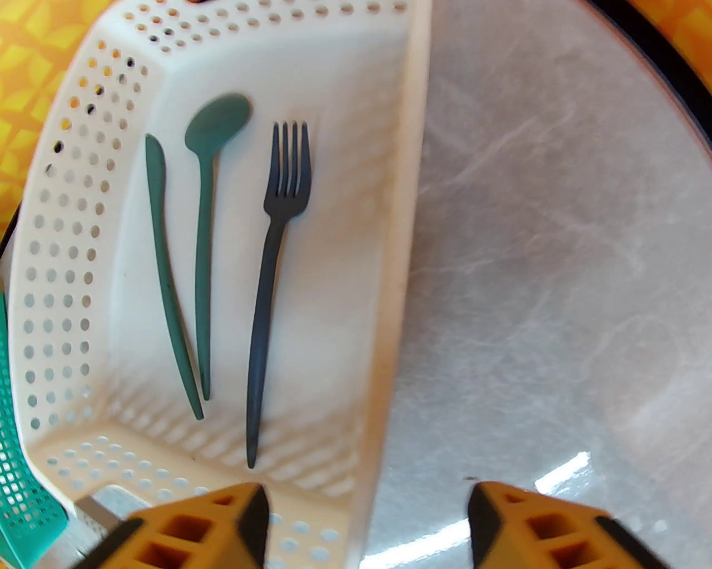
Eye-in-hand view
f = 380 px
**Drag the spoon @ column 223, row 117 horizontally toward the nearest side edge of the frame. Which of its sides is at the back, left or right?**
right

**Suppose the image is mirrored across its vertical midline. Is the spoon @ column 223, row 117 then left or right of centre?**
right

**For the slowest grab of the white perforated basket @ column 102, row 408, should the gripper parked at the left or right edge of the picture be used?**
right

